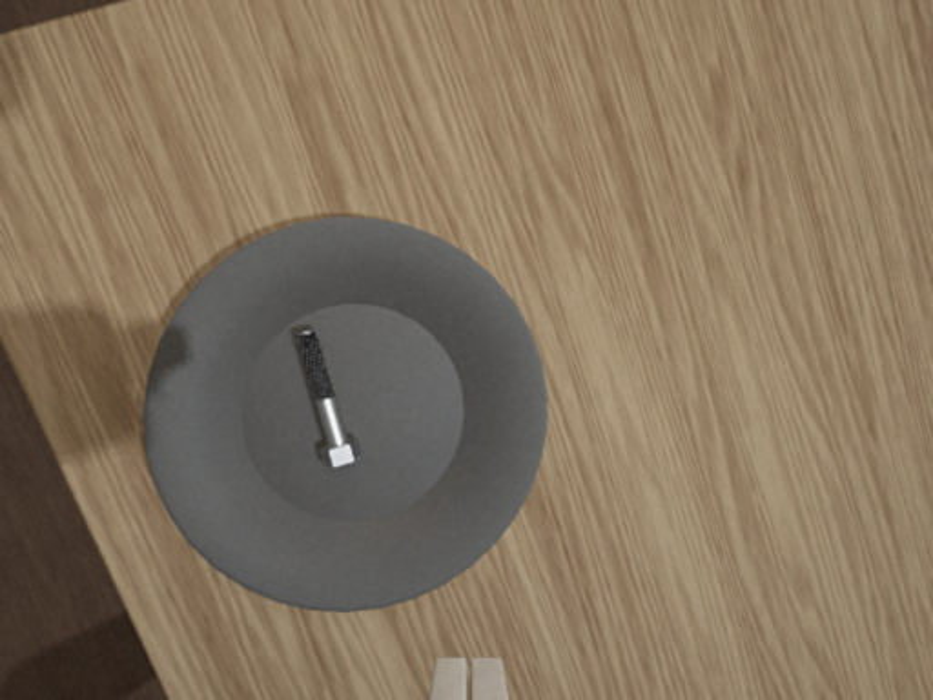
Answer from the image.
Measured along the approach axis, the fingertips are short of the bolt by 24.1cm.
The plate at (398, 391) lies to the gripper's left.
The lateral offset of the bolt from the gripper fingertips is 7.3cm to the left.
